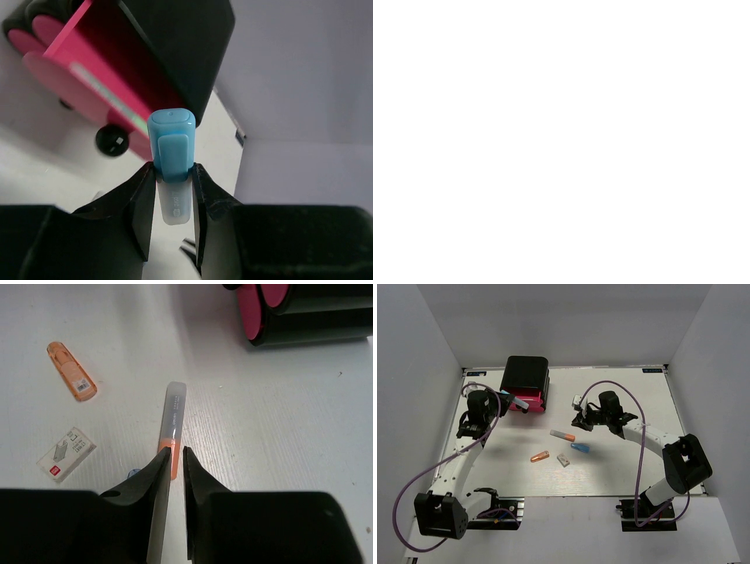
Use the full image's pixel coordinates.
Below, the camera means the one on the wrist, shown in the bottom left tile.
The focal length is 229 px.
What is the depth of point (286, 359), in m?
0.32
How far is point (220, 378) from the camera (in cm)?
30.2
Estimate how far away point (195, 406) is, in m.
0.29
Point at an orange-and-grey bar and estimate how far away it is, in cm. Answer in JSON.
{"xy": [173, 415], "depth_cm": 28.3}
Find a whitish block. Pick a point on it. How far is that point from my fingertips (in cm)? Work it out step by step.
Where the fingertips would meet: at (177, 452), depth: about 14.9 cm
Whitish block: at (66, 455), depth: about 24.5 cm
Ahead = object depth - fingertip depth = 24.5 - 14.9 = 9.6 cm
Right of the fingertips: about -12.4 cm
Down from the fingertips: about 1.3 cm
Total distance = sqrt(ahead^2 + right^2 + down^2) = sqrt(9.6^2 + (-12.4)^2 + 1.3^2) = 15.7 cm
